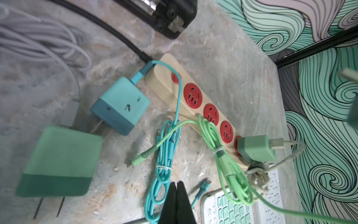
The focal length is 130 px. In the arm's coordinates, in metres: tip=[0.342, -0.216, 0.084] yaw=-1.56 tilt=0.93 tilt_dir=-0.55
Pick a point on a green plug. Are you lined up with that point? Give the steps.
Green plug: at (133, 161)
Spot straight below the gripper: (141, 173)
Offset right in the picture ≈ -0.013 m
Offset up in the picture ≈ 0.014 m
Picture right, in the arm's axes = (cos(yaw), sin(yaw)) = (cos(-1.56), sin(-1.56)) = (0.011, -1.000)
Picture up, in the arm's axes = (-sin(yaw), cos(yaw)) = (1.000, 0.011)
Move = offset right × picture right + offset up × picture up = -0.013 × (0.011, -1.000) + 0.014 × (1.000, 0.011) = (0.014, 0.013) m
New position = tip + move = (0.342, -0.216) + (0.014, 0.013) = (0.356, -0.203) m
Distance to move = √(0.014² + 0.013²) = 0.019 m
Lined up (within 0.02 m)? 0.019 < 0.02, so yes
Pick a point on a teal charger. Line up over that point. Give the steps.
Teal charger: at (119, 102)
Spot straight below the gripper: (141, 173)
Offset right in the picture ≈ -0.038 m
Offset up in the picture ≈ 0.069 m
Picture right, in the arm's axes = (cos(yaw), sin(yaw)) = (cos(-1.56), sin(-1.56)) = (0.011, -1.000)
Picture up, in the arm's axes = (-sin(yaw), cos(yaw)) = (1.000, 0.011)
Move = offset right × picture right + offset up × picture up = -0.038 × (0.011, -1.000) + 0.069 × (1.000, 0.011) = (0.069, 0.039) m
New position = tip + move = (0.342, -0.216) + (0.069, 0.039) = (0.411, -0.177) m
Distance to move = √(0.069² + 0.039²) = 0.079 m
Lined up before moving (within 0.02 m)? 0.079 ≥ 0.02, so no
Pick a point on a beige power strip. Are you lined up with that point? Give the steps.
Beige power strip: at (164, 81)
Spot straight below the gripper: (141, 173)
Offset right in the picture ≈ 0.012 m
Offset up in the picture ≈ 0.108 m
Picture right, in the arm's axes = (cos(yaw), sin(yaw)) = (cos(-1.56), sin(-1.56)) = (0.011, -1.000)
Picture up, in the arm's axes = (-sin(yaw), cos(yaw)) = (1.000, 0.011)
Move = offset right × picture right + offset up × picture up = 0.012 × (0.011, -1.000) + 0.108 × (1.000, 0.011) = (0.108, -0.011) m
New position = tip + move = (0.342, -0.216) + (0.108, -0.011) = (0.450, -0.227) m
Distance to move = √(0.108² + (-0.011)²) = 0.109 m
Lined up (within 0.02 m)? 0.109 ≥ 0.02, so no
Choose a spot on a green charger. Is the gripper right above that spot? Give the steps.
Green charger: at (58, 161)
Spot straight below the gripper: (141, 173)
Offset right in the picture ≈ -0.076 m
Offset up in the picture ≈ 0.018 m
Picture right, in the arm's axes = (cos(yaw), sin(yaw)) = (cos(-1.56), sin(-1.56)) = (0.011, -1.000)
Picture up, in the arm's axes = (-sin(yaw), cos(yaw)) = (1.000, 0.011)
Move = offset right × picture right + offset up × picture up = -0.076 × (0.011, -1.000) + 0.018 × (1.000, 0.011) = (0.017, 0.076) m
New position = tip + move = (0.342, -0.216) + (0.017, 0.076) = (0.359, -0.140) m
Distance to move = √(0.017² + 0.076²) = 0.078 m
Lined up (within 0.02 m)? 0.078 ≥ 0.02, so no
